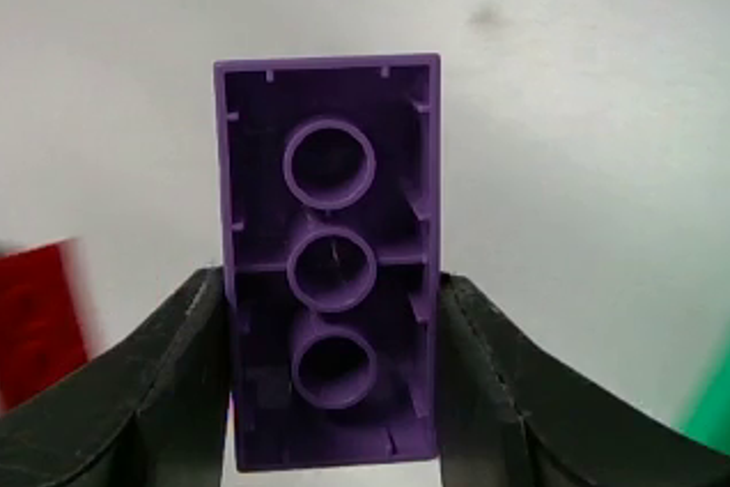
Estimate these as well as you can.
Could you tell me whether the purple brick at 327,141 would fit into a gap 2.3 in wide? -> Yes.
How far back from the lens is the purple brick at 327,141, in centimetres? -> 13 cm.
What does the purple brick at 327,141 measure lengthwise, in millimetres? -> 62 mm.
